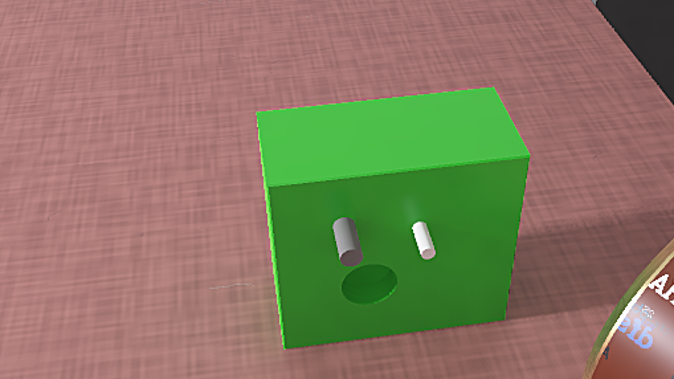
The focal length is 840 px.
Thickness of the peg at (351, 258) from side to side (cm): 0.7 cm
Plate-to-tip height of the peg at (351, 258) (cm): 1.4 cm
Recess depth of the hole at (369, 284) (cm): 0.9 cm
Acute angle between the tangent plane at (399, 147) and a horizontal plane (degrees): 0 deg
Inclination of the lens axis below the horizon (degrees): 39 deg
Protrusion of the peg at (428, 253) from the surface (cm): 1.2 cm
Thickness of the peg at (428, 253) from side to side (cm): 0.4 cm
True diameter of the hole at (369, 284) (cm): 1.8 cm
